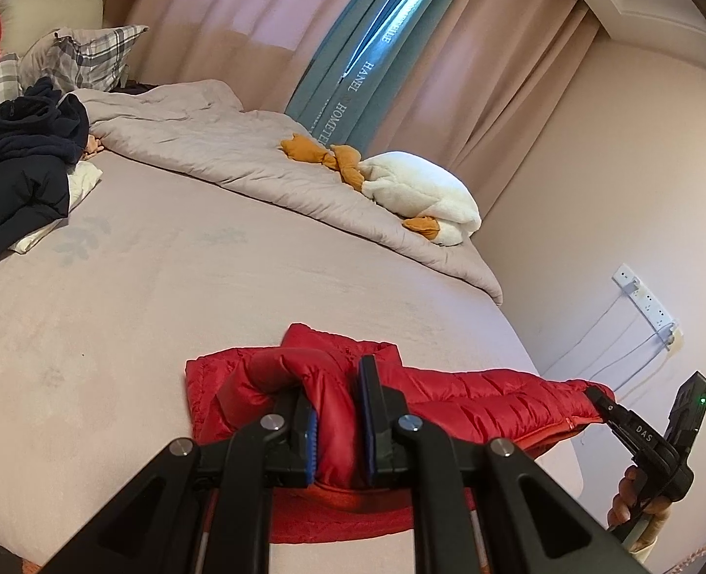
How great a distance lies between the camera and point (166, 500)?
0.04m

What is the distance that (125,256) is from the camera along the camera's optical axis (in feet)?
1.26

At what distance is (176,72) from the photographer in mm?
957

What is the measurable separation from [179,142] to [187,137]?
47mm

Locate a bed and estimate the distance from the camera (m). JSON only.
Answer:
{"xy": [158, 302], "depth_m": 0.365}

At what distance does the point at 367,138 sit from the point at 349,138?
9.1cm

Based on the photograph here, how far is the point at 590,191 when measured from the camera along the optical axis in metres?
1.07

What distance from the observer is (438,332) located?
0.69 m

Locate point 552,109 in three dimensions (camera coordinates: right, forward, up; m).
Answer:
(1.226, 1.290, 1.081)

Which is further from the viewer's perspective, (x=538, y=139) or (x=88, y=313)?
(x=538, y=139)

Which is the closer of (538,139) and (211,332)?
(211,332)

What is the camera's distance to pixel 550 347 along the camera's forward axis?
3.583ft

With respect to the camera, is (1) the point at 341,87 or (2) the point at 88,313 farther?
(1) the point at 341,87

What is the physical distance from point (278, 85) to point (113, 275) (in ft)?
3.97

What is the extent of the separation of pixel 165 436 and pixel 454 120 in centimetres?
168.4

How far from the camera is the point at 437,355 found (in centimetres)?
61.6

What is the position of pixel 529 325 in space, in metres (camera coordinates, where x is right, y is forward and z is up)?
(0.840, 1.249, -0.181)

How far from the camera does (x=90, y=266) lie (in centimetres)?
32.8
